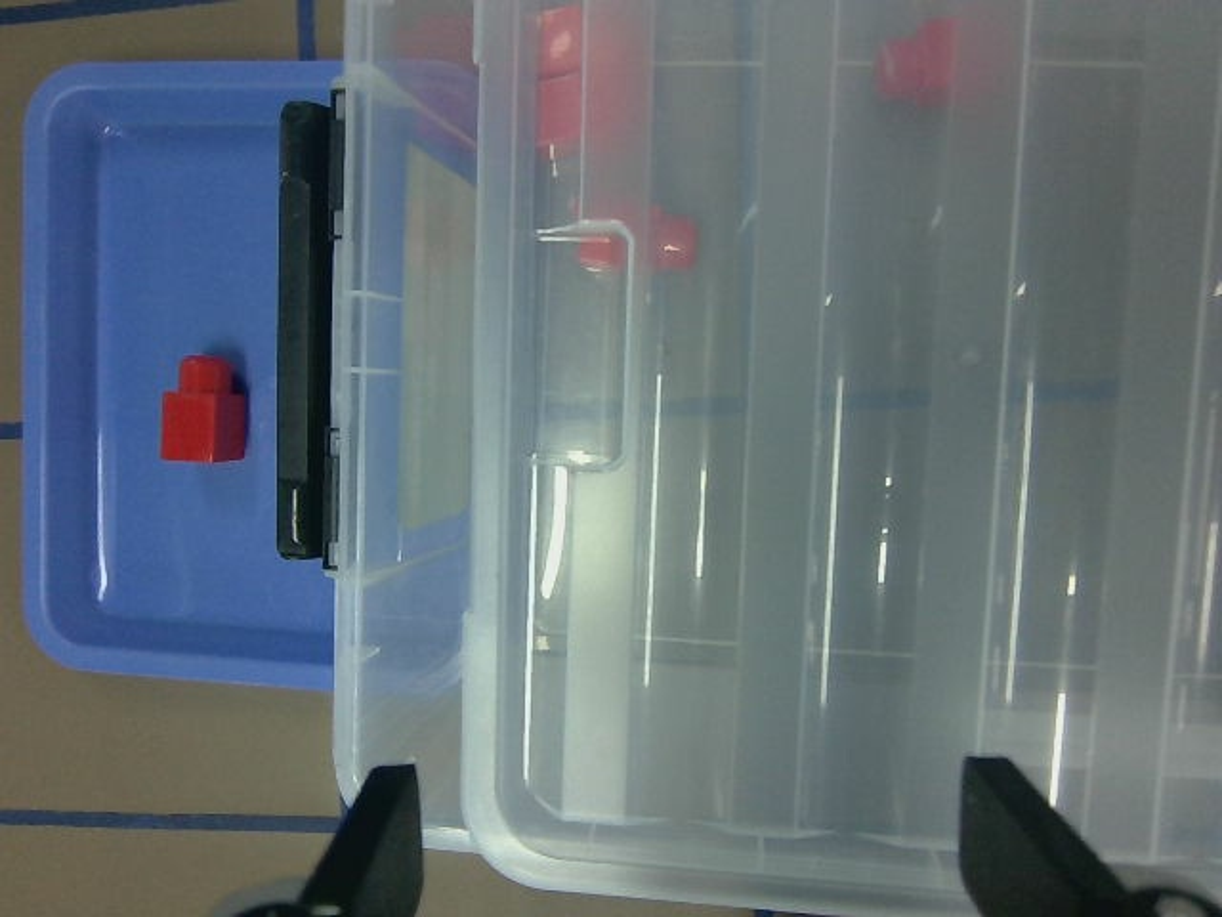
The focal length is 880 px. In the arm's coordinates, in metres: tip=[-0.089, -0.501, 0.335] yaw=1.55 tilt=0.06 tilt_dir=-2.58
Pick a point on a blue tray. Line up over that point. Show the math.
Blue tray: at (159, 574)
Going straight down, the gripper lands at: (657, 529)
Gap right in the image ≈ -0.283 m
Gap up in the image ≈ -0.026 m
Image right, in the arm's axes = (cos(yaw), sin(yaw)) = (cos(1.55), sin(1.55)) = (0.021, 1.000)
Image up, in the arm's axes = (-sin(yaw), cos(yaw)) = (-1.000, 0.021)
Move = gap right · image right + gap up · image up = -0.283 · (0.021, 1.000) + (-0.026) · (-1.000, 0.021) = (0.020, -0.284) m
Goal = tip + move = (-0.089, -0.501) + (0.020, -0.284) = (-0.069, -0.785) m
Distance to move = √(0.020² + (-0.284)²) = 0.285 m
Already lined up (within 0.02 m)? 0.285 ≥ 0.02, so no
